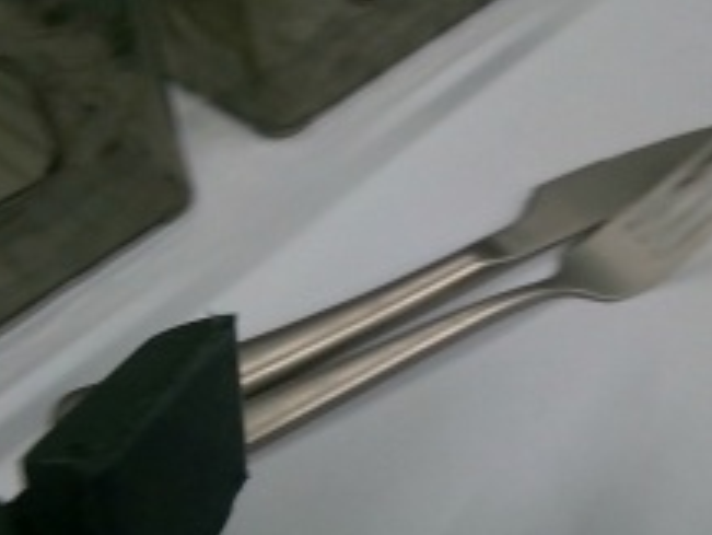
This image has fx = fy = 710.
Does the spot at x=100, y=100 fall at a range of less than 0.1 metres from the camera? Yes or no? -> No
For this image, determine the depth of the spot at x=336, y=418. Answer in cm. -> It's roughly 16.5 centimetres from the lens.
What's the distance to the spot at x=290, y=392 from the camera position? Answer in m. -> Estimated at 0.168 metres.
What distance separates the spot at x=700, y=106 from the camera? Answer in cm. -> Somewhere near 24.0 centimetres.
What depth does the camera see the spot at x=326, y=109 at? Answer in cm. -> Depth: 24.2 centimetres.
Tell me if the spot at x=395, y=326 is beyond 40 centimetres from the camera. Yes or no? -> No
